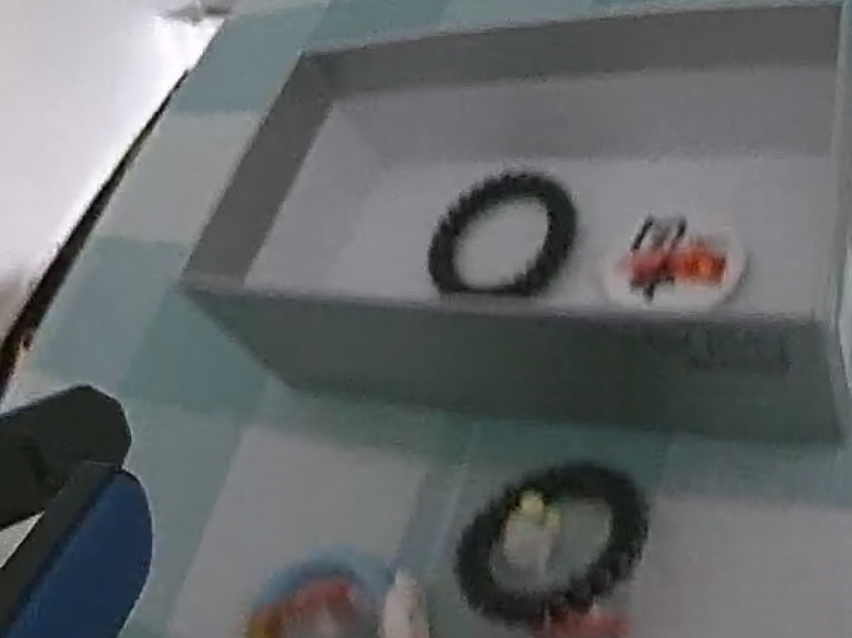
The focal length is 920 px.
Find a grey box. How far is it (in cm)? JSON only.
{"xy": [718, 114], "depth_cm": 27.3}
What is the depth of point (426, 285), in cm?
30.2
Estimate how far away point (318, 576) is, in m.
0.25
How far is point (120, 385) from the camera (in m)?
0.33
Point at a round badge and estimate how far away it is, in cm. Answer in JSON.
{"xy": [676, 261], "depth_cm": 26.3}
